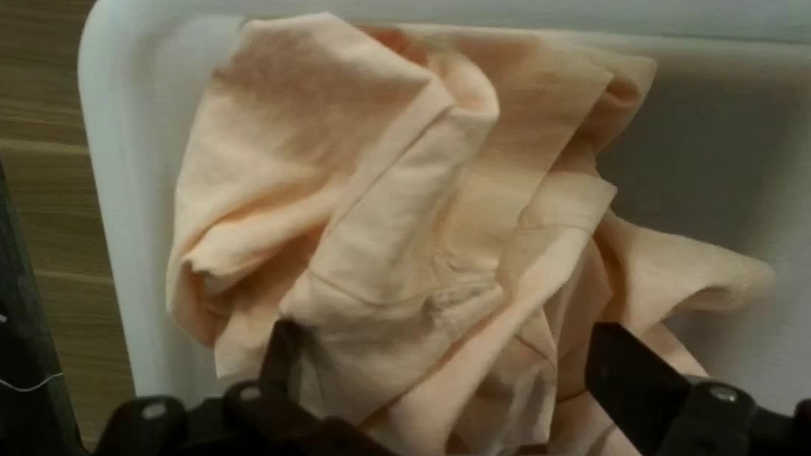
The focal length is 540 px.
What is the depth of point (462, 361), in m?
0.155
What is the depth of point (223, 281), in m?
0.159
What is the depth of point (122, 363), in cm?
71.4
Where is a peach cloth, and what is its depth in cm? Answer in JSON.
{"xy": [396, 218], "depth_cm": 13.5}
